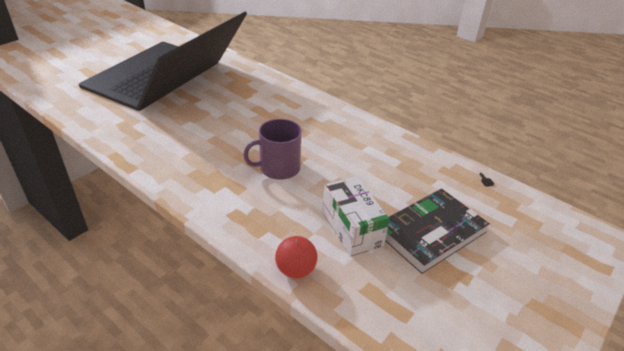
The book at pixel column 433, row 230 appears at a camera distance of 88.2 cm.
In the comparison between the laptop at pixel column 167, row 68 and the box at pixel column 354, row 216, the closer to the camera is the box.
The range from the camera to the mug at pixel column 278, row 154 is 96.6 cm.
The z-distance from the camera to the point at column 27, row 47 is 142.1 cm.
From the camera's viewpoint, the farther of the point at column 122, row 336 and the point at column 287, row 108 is the point at column 122, row 336.
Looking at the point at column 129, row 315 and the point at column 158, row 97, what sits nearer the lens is the point at column 158, row 97.
